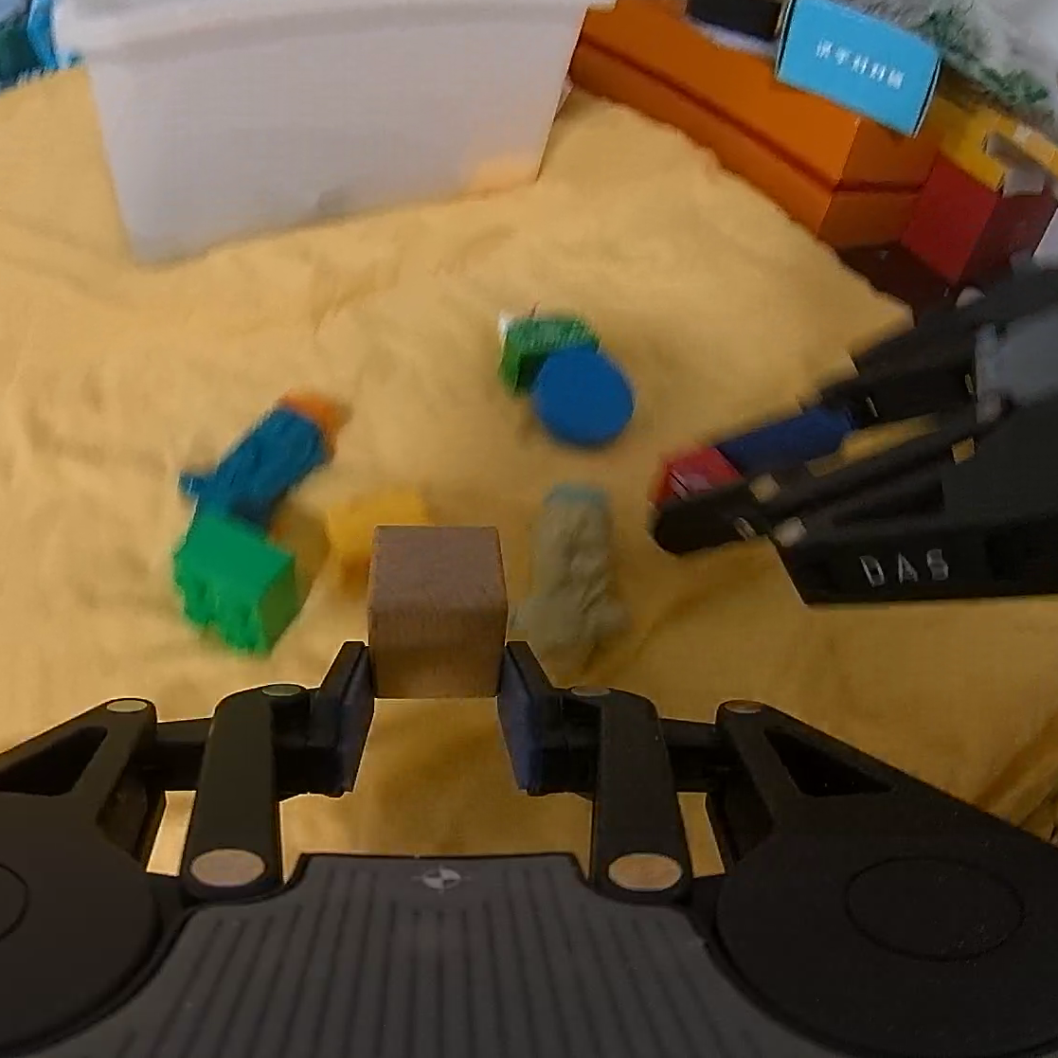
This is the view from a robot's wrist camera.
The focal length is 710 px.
> To place the red cube located at column 695, row 475 at the blue carton located at column 861, row 59, would a person move it down or up in the picture? Answer in JSON.
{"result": "up"}
> So if the green brick located at column 236, row 584 were to go to where the red cube located at column 695, row 475 is, what's that move in the camera's left/right, up/down and forward/back? Measure in cm. Use signs: + is left and down and forward. Answer in JSON.
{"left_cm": -13, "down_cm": -3, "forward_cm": 2}
> Toward the brown wooden cube located at column 435, row 608: does the red cube located at column 695, row 475 go closer to the camera or farther from the camera? Answer in JSON.
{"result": "closer"}
> Thinking about the white container located at column 321, row 101, would the brown wooden cube located at column 435, row 608 need to go farther away from the camera or closer to the camera to end up in the same spot? Answer in JSON.
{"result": "farther"}
